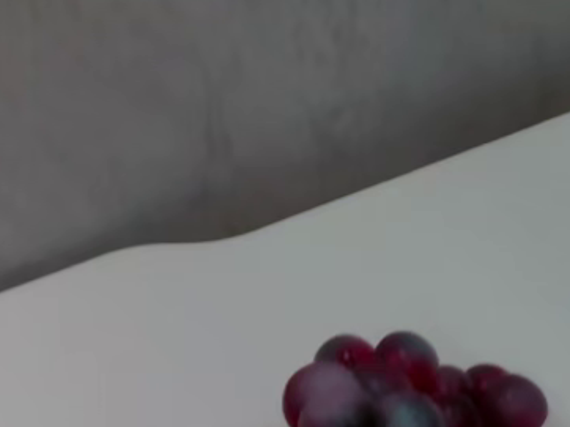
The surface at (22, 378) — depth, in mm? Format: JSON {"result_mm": 364}
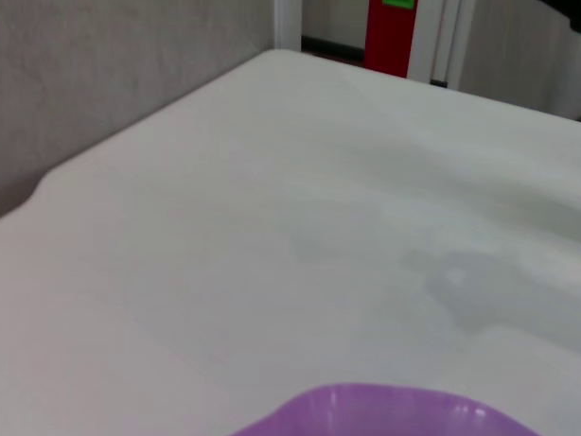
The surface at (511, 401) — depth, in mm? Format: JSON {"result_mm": 341}
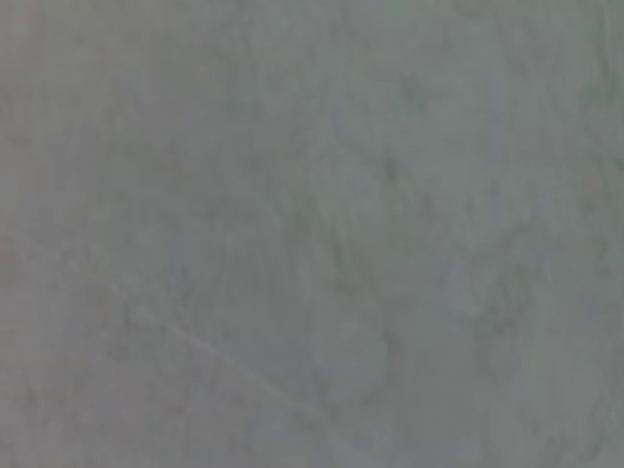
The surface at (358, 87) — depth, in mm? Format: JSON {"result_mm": 462}
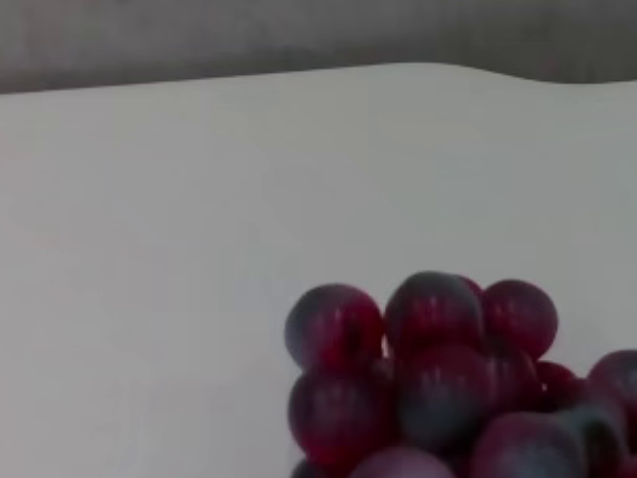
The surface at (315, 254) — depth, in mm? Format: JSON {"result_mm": 339}
